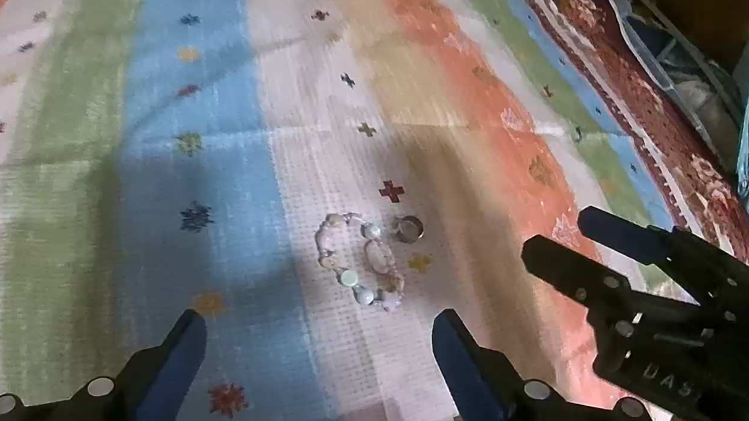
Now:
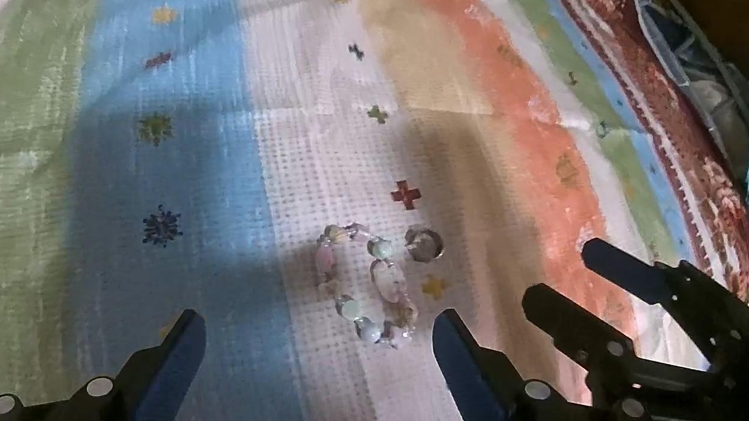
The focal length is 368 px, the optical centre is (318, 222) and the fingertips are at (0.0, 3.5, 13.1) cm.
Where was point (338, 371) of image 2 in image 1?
[340, 328]
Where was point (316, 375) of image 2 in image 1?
[322, 331]
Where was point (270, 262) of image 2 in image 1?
[283, 242]
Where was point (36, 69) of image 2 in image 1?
[82, 96]
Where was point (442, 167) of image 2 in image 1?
[422, 169]
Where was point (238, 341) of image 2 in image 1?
[257, 304]
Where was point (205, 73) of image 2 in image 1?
[225, 100]
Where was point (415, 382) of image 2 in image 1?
[407, 340]
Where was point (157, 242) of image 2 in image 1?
[192, 229]
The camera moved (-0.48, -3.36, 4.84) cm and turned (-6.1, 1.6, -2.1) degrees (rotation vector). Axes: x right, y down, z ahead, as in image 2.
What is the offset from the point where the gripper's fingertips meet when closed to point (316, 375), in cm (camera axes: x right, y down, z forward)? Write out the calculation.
In image 1: (322, 331)
Lens distortion: small
Corrected for the turn = (322, 331) rotated by (6.1, -1.6, 2.1) degrees = (309, 289)
Disparity in y = 289 - 375 = -86 px
Pixels from centre = 289 - 222 = 67 px
Depth = (focal length × move down - pixels from centre × move ahead) / disparity = (368 × (-3.36) - 67 × 4.84) / (-86) = (-1236.48 - 324.28) / (-86) = -1560.76 / (-86) = 18.1 cm
Right of the camera ≈ -0.1 cm
Down from the camera ≈ 8.0 cm
From the fingertips = (right, down, depth) - fingertips = (-0.1, 8.0, 18.1) - (0.0, 3.5, 13.1) = (-0.1, 4.5, 5.0) cm
Would the fingertips close on that exact spot? no
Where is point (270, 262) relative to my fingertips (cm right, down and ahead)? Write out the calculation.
In image 1: (283, 242)
Lens distortion: small
Corrected for the turn = (283, 242) rotated by (6.1, -1.6, 2.1) degrees = (273, 201)
Disparity in y = 201 - 262 = -61 px
Pixels from centre = 201 - 222 = -21 px
Depth = (focal length × move down - pixels from centre × move ahead) / disparity = (368 × (-3.36) - (-21) × 4.84) / (-61) = (-1236.48 - (-101.64)) / (-61) = -1134.84 / (-61) = 18.6 cm
Right of the camera = (x - centre x) × depth / focal length = (270 - 318) × 18.6 / 368 = -2.4 cm
Down from the camera = (y - centre y) × depth / focal length = (262 - 222) × 18.6 / 368 = 2.0 cm
From the fingertips = (right, down, depth) - fingertips = (-2.4, 2.0, 18.6) - (0.0, 3.5, 13.1) = (-2.4, -1.5, 5.5) cm
Would the fingertips close on that exact spot? no
